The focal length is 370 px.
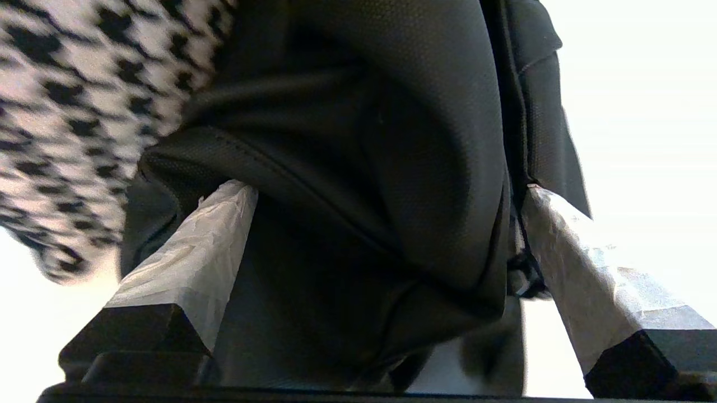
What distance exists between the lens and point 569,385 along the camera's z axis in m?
0.297

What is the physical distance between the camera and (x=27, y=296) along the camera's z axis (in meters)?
0.207

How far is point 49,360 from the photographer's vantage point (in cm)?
19.9

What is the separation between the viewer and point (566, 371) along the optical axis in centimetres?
30.1

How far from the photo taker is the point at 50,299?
21.1 cm

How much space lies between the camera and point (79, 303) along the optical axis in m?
0.214
